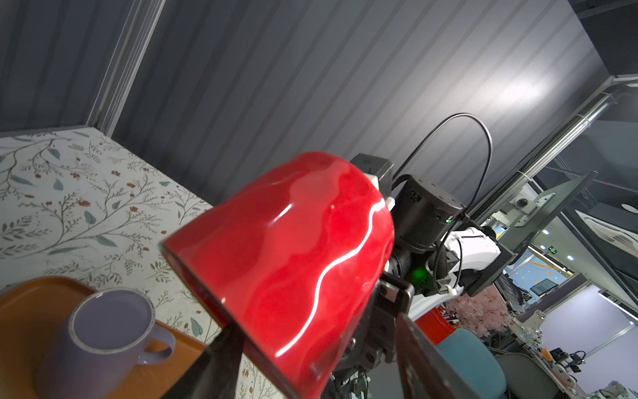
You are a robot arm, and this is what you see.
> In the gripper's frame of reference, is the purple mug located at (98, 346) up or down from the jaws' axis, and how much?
5.3 inches down.
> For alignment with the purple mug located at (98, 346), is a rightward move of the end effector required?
No.
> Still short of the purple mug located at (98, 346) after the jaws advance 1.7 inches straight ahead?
Yes.
